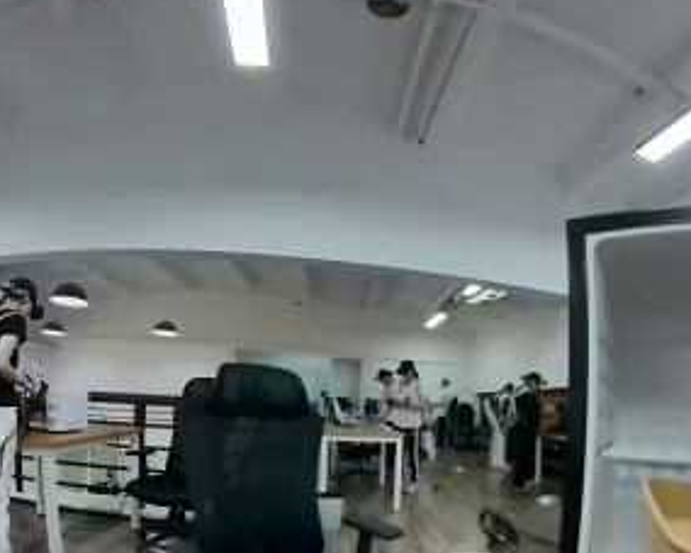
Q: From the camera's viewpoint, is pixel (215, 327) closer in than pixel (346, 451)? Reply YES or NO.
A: NO
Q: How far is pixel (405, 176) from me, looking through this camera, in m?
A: 3.41 metres
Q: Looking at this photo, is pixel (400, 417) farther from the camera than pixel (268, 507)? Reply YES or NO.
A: YES
